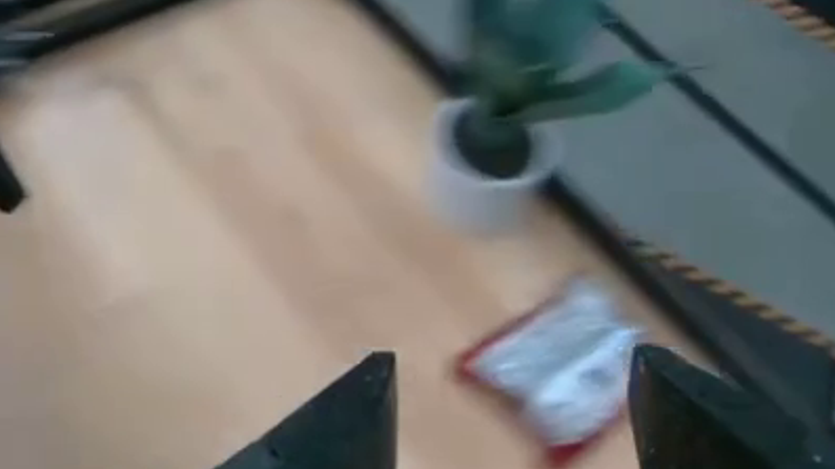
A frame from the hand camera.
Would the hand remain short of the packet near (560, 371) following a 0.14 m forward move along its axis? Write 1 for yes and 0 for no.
1

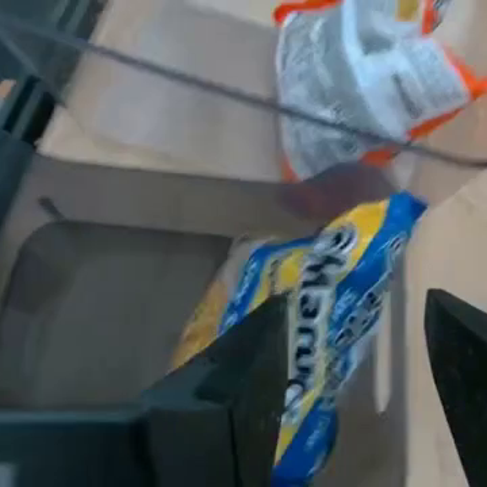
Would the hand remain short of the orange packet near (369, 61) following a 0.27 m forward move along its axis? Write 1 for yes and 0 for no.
0

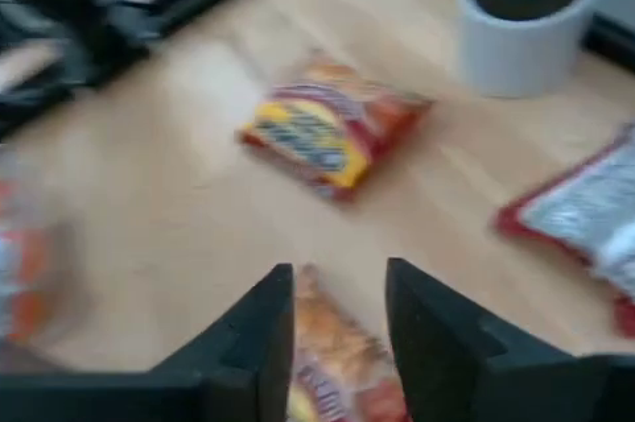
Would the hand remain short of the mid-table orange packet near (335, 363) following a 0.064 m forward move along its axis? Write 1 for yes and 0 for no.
1

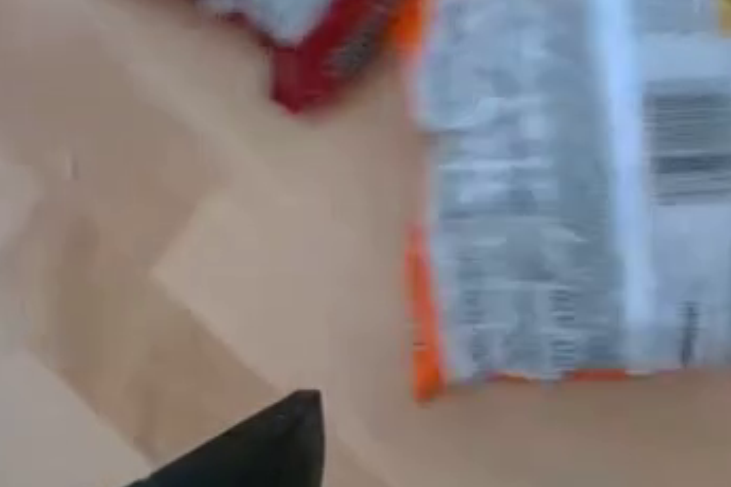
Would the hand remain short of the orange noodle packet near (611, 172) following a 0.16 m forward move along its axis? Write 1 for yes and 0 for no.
0

